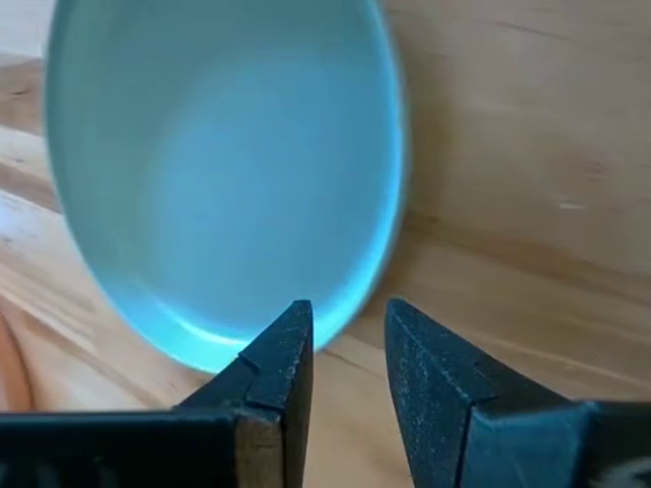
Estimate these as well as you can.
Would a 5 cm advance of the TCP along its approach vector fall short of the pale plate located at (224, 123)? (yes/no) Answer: yes
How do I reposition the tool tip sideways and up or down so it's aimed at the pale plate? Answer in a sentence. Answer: Adjust 4.5 cm to the left and 3.9 cm up.
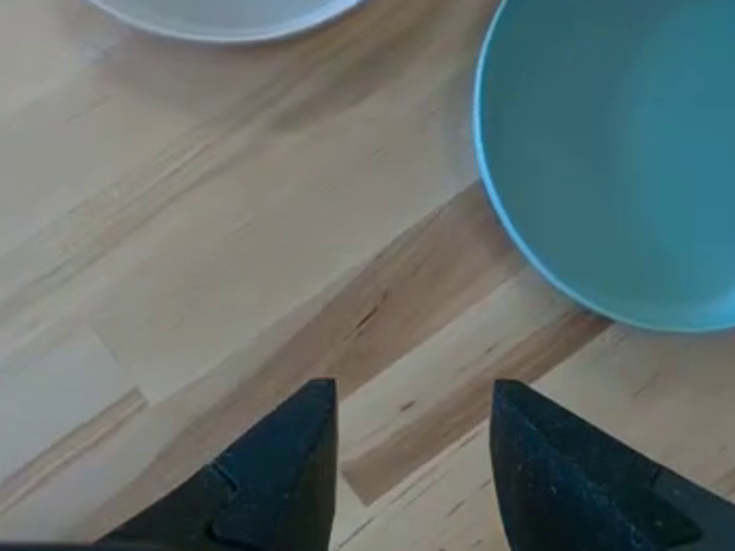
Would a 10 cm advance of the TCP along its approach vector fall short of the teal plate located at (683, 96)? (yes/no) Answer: yes
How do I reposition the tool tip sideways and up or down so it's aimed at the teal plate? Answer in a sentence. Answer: Adjust 13.7 cm to the right and 3.3 cm up.
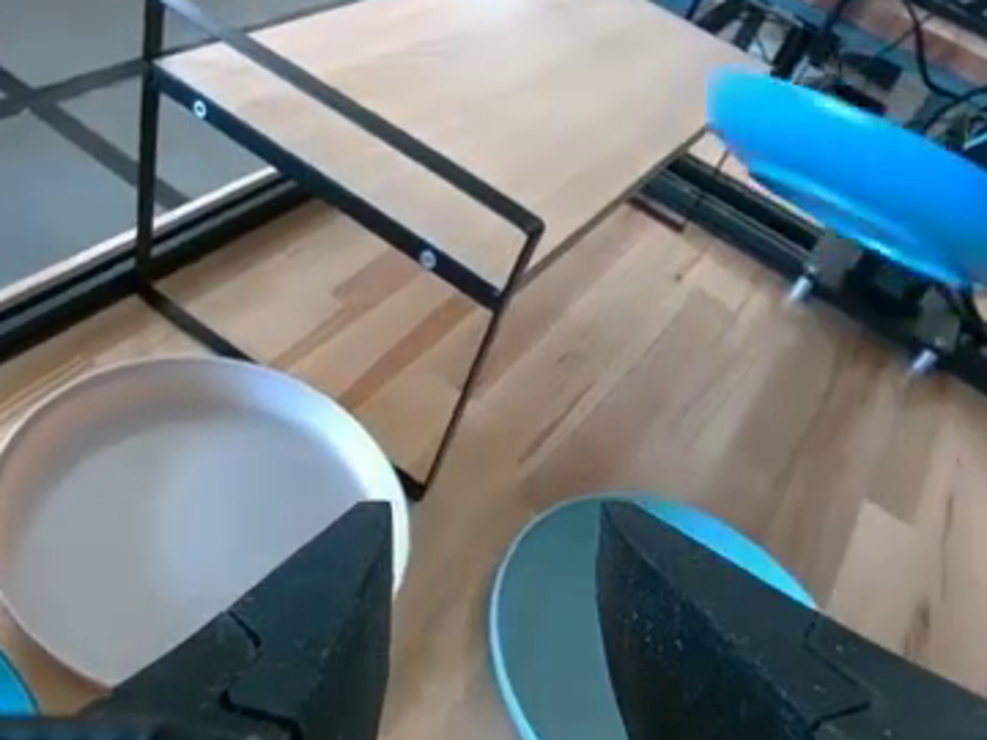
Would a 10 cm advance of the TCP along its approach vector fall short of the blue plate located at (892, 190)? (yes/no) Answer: yes
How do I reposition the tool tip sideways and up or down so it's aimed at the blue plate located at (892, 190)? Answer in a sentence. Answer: Adjust 18.3 cm to the right and 0.8 cm up.
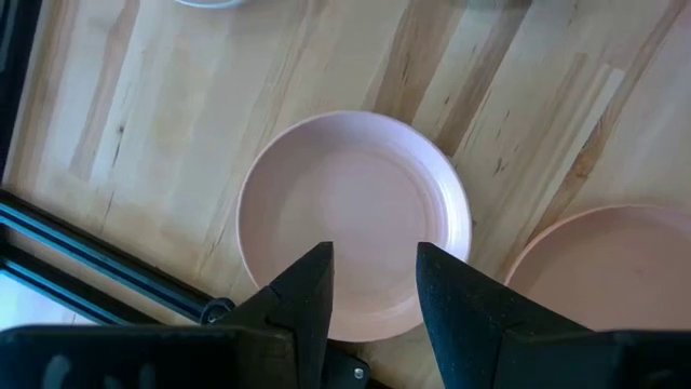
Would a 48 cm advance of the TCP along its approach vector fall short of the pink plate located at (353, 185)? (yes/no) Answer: no
